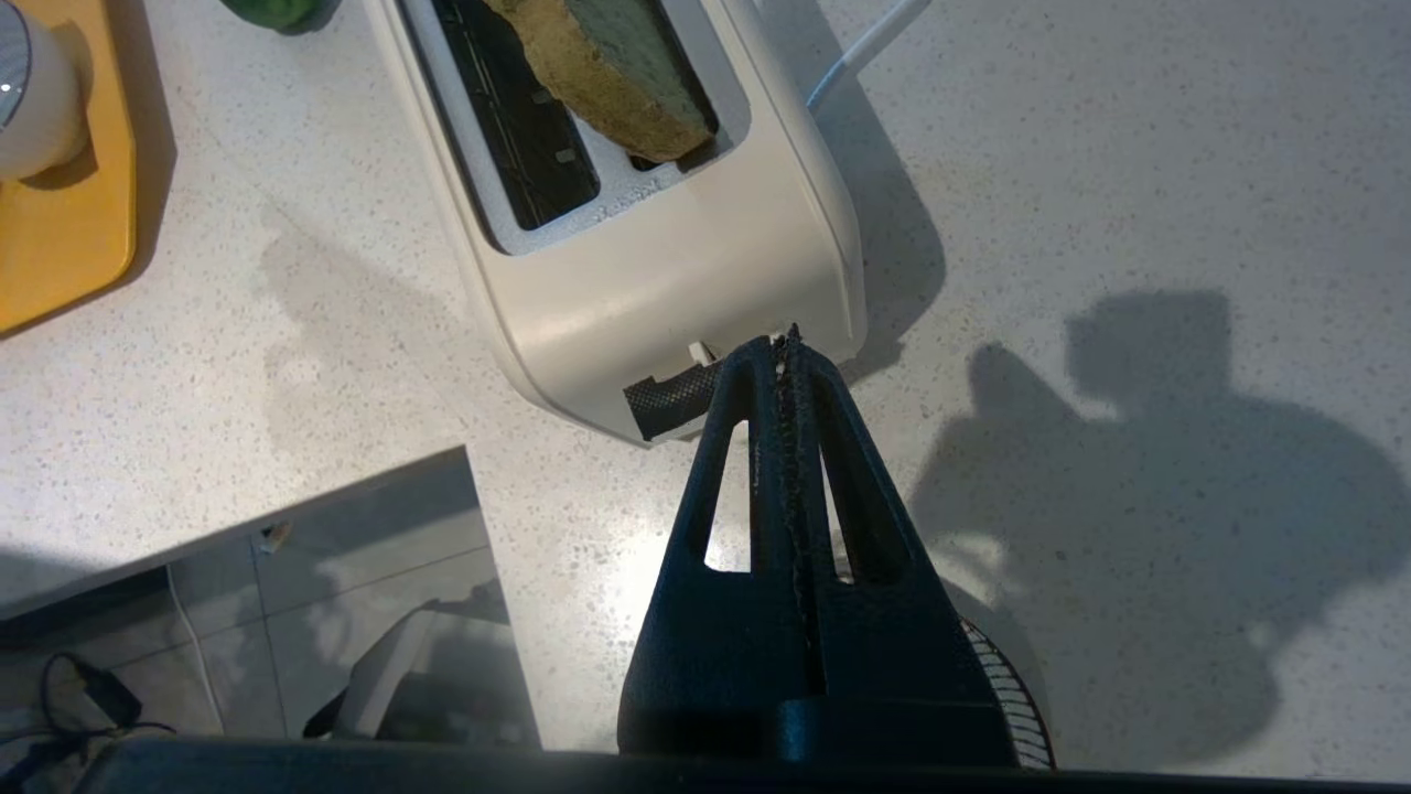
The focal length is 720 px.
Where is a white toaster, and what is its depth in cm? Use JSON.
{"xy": [639, 263], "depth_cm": 21.9}
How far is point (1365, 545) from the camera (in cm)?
30.4
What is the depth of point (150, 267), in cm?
44.6
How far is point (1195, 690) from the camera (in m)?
0.31
